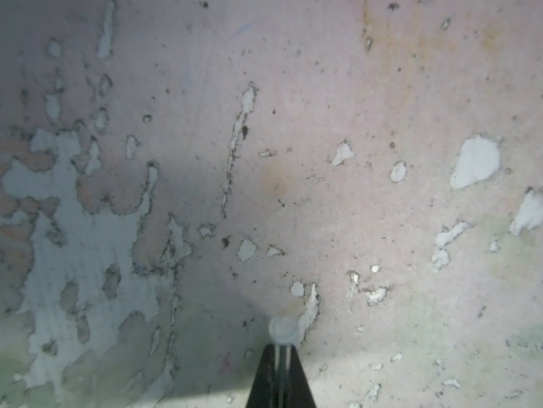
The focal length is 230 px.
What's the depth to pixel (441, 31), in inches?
approximately 3.1 inches
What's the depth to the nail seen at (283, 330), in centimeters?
approximately 8.8 centimeters
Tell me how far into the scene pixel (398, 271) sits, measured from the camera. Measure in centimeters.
approximately 9.0 centimeters
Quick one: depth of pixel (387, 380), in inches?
approximately 3.9 inches
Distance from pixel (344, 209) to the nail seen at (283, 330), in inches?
approximately 2.0 inches
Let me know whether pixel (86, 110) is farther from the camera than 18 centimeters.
no
